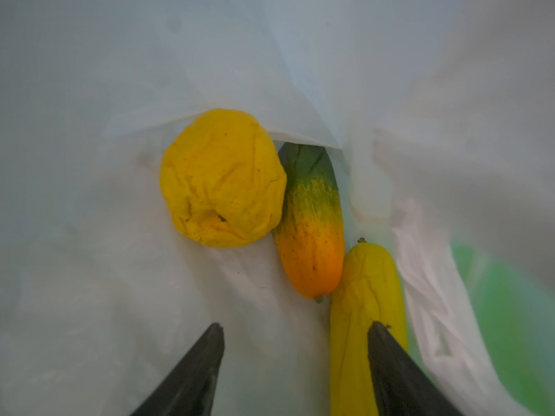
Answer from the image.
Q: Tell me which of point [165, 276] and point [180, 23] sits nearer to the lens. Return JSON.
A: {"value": "point [165, 276]"}
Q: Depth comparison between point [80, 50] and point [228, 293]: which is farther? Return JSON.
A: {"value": "point [80, 50]"}
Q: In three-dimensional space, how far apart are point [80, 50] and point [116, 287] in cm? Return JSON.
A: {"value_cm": 16.6}
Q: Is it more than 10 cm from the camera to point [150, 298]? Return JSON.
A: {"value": true}
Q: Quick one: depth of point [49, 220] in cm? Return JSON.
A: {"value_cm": 13.4}
